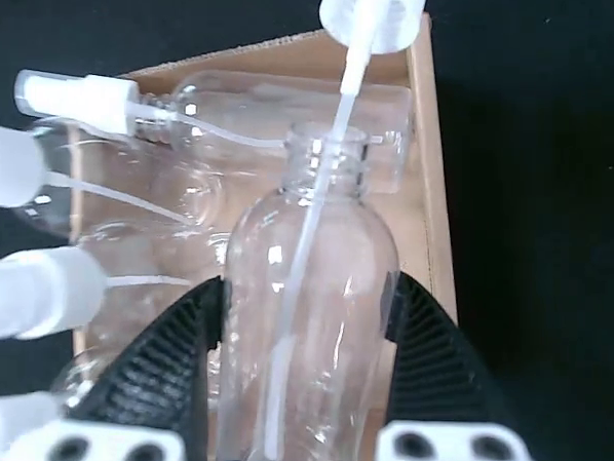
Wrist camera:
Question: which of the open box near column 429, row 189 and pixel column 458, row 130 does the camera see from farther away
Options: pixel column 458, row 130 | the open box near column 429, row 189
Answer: pixel column 458, row 130

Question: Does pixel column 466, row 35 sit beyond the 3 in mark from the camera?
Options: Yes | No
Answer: Yes

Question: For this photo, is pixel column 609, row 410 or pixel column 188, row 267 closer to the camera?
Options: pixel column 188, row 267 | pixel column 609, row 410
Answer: pixel column 609, row 410

